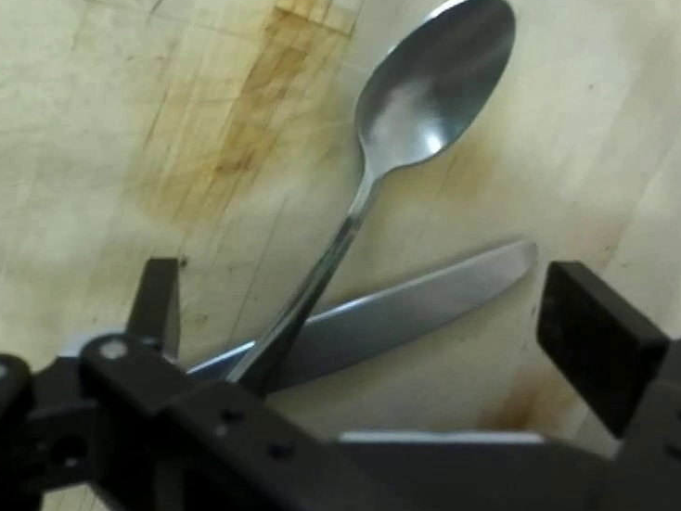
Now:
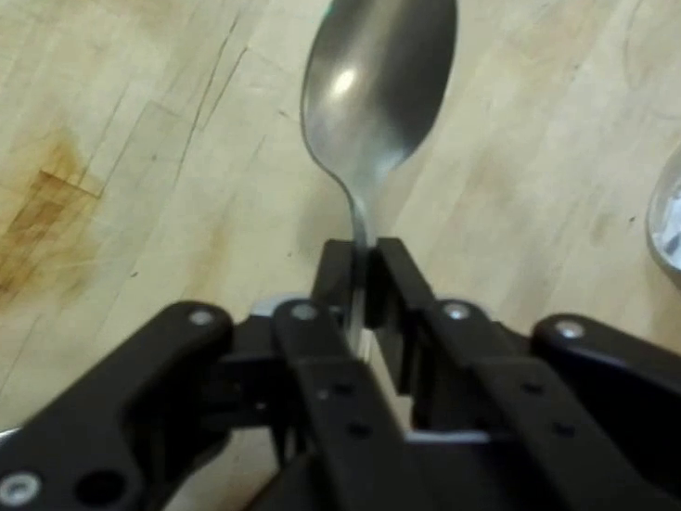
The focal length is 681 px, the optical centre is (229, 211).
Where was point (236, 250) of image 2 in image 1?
[522, 89]
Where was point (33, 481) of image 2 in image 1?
on the gripper
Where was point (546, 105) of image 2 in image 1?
out of view
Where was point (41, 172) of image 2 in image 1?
[276, 8]
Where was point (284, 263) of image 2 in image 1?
[583, 100]
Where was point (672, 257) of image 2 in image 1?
out of view
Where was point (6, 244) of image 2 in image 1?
[241, 109]
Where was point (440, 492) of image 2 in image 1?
on the gripper
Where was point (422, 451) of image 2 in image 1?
on the gripper
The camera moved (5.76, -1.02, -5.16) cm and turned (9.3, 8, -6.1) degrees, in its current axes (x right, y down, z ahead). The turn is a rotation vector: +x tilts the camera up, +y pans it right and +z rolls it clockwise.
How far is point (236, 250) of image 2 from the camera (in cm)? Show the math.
Match in image 1: (522, 89)
Lens distortion: small
With the camera's turn undone = (522, 89) rotated by (-9.3, -8, 6.1) degrees = (417, 229)
Disparity in x = 417 - 236 = 181 px
Pixels from centre = 417 - 229 = 188 px
Depth = (focal length * move right - pixels from centre * move ahead) / disparity = (681 * 5.76 - 188 * (-5.16)) / 181 = (3922.56 - (-970.08)) / 181 = 4892.64 / 181 = 27.0 cm
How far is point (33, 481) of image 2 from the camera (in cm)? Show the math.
Match in image 1: it moves with the camera, so can't triangulate
Estimated depth ≈ 8.5 cm
